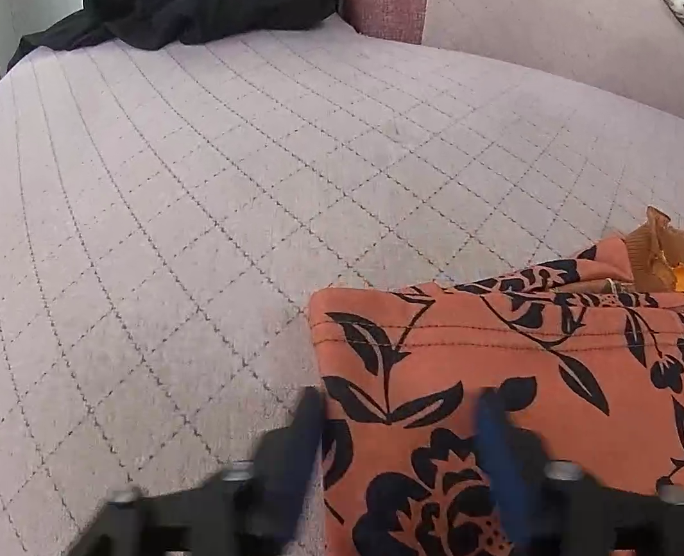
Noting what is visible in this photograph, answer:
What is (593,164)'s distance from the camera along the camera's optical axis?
10.63 inches

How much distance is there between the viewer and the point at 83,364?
5.81 inches

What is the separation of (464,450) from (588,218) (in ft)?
0.638

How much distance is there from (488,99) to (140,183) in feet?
0.958

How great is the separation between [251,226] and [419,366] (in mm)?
113

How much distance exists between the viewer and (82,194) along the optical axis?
211mm

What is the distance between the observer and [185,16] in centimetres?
30.6

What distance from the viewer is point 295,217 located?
8.02 inches

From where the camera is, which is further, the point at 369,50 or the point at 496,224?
the point at 369,50

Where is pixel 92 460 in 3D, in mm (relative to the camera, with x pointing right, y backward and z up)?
(-104, -123, -71)

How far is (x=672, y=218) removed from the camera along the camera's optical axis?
0.242 m

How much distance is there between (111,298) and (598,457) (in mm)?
221

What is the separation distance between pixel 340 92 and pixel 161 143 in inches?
5.68

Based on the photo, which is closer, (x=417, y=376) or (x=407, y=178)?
(x=417, y=376)

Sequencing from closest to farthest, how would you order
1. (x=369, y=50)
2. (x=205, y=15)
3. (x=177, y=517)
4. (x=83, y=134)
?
1. (x=177, y=517)
2. (x=83, y=134)
3. (x=205, y=15)
4. (x=369, y=50)

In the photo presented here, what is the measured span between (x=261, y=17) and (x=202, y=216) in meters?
0.270

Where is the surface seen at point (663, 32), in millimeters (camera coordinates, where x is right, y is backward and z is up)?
(482, -368, 403)

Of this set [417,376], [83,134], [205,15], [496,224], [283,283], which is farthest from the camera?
[205,15]

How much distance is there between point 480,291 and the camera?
165 millimetres

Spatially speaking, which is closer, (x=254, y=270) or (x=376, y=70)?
(x=254, y=270)

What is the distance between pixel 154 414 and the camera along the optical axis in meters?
0.138

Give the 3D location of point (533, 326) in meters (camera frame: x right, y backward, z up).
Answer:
(0.078, -0.147, -0.020)

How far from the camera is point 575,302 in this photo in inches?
6.21
